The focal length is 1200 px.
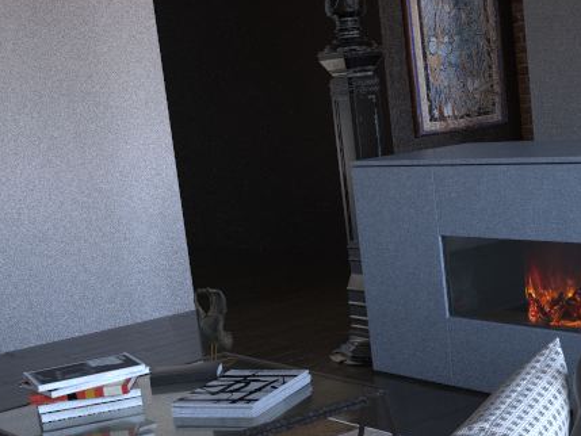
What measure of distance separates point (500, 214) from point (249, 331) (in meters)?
2.19

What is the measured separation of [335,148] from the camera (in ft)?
26.1

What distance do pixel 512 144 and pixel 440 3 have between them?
3.17 metres

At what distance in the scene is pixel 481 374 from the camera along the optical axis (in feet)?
13.7

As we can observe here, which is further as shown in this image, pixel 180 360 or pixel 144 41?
pixel 144 41

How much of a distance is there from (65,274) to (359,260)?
195 centimetres

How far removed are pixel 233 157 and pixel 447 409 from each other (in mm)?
5187

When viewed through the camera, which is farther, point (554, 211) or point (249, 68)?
point (249, 68)

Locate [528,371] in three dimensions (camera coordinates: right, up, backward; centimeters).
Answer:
(31, -20, -155)

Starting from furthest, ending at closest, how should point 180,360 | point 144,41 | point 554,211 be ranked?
point 144,41 → point 180,360 → point 554,211

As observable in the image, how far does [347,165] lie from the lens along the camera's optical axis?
496 centimetres

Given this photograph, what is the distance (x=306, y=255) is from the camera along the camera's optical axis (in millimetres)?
8362

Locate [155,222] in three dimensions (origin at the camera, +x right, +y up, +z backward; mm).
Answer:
(-723, -30, -6558)

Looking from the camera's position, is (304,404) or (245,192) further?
(245,192)

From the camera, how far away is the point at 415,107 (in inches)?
295

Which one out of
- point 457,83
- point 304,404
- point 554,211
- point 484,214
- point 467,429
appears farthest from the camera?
point 457,83

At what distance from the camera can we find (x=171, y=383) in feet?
10.4

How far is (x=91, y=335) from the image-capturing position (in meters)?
6.31

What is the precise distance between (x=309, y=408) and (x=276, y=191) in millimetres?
5898

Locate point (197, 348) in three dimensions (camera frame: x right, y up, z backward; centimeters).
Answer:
(-43, -61, -563)

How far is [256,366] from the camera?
10.7ft

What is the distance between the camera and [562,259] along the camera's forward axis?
3794 mm

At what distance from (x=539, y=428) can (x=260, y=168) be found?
24.1ft
